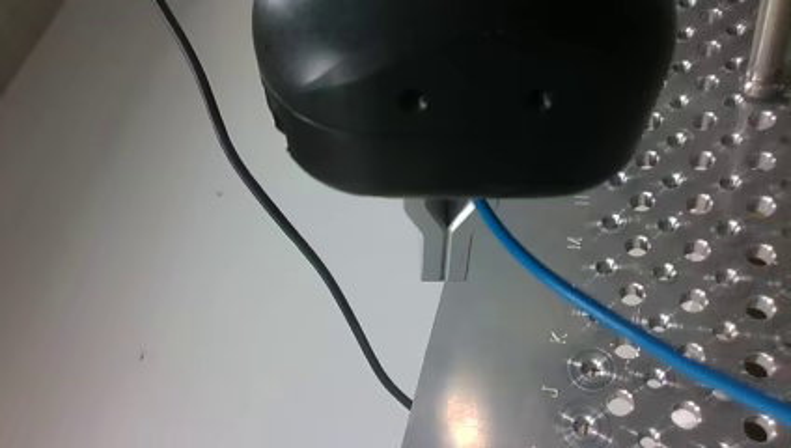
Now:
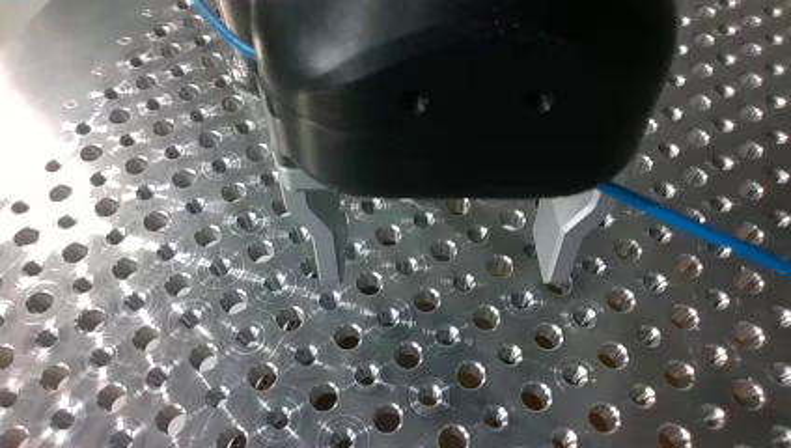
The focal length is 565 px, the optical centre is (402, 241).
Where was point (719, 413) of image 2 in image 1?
out of view
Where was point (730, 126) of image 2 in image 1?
out of view
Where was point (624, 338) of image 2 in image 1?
out of view
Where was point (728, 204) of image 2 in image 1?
out of view
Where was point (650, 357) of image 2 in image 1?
out of view
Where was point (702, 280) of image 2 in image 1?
out of view
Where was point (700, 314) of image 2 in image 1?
out of view
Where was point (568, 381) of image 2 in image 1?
out of view
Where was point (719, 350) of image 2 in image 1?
out of view
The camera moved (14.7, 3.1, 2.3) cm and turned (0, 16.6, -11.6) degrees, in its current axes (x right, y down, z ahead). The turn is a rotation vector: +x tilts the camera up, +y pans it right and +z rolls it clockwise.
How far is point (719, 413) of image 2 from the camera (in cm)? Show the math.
Match in image 1: out of view, so can't triangulate
Depth by eye ≈ 16.9 cm
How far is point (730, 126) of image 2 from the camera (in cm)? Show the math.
Match in image 1: out of view, so can't triangulate
Depth by eye ≈ 22.8 cm
